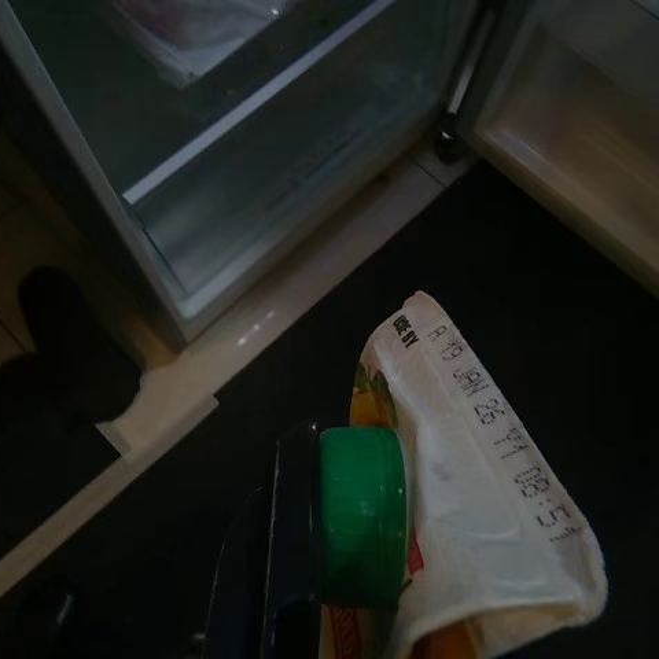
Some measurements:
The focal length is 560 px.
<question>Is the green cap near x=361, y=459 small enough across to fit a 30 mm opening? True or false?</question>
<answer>True</answer>
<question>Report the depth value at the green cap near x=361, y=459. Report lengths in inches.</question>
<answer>Approximately 3.6 in</answer>
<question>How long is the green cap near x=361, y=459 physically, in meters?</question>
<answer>Approximately 0.028 m</answer>
